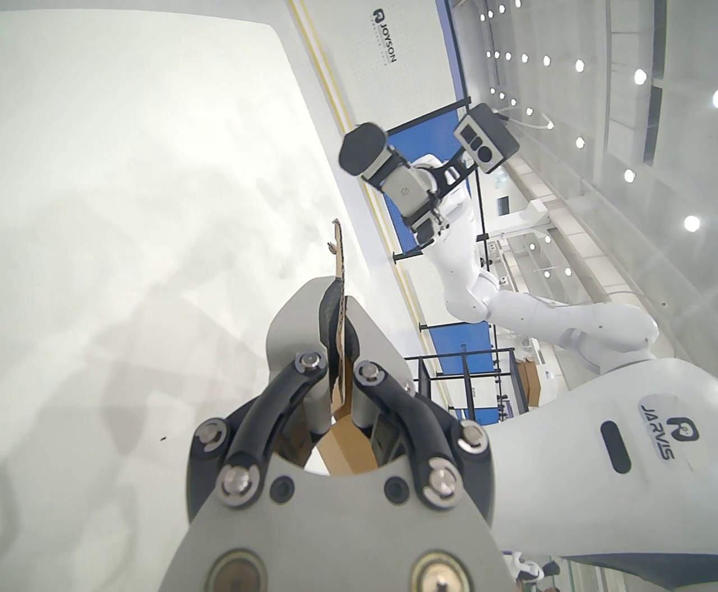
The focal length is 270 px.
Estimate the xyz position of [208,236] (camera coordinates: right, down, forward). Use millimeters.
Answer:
(-139, -67, 275)

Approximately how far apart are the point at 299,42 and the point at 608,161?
4.57 metres

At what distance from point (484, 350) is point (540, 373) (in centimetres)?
183.8

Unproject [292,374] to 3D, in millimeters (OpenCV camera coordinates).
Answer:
(-16, 23, 85)

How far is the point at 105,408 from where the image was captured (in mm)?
169

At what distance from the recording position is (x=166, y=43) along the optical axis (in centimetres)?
25.1

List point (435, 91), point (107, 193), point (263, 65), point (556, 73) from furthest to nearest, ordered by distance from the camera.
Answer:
point (556, 73) → point (435, 91) → point (263, 65) → point (107, 193)

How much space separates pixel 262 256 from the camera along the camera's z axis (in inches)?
13.88

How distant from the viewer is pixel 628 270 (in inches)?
148.92

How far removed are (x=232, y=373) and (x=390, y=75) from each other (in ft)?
9.90

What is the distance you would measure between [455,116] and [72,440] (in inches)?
120.94

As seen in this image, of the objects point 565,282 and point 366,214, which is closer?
point 366,214

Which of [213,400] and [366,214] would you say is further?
[366,214]

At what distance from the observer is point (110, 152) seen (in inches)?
7.73

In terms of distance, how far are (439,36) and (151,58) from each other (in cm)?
288.6

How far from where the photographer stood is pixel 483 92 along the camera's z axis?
5.07 meters

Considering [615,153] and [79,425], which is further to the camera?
[615,153]

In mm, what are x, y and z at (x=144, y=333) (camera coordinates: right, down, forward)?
(-154, 25, 203)

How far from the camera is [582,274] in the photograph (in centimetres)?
440.9

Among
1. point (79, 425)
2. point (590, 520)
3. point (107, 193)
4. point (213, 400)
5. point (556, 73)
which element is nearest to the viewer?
point (79, 425)

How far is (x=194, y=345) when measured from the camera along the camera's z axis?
0.24m

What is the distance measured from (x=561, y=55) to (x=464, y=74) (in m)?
3.29

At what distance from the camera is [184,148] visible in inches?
10.29
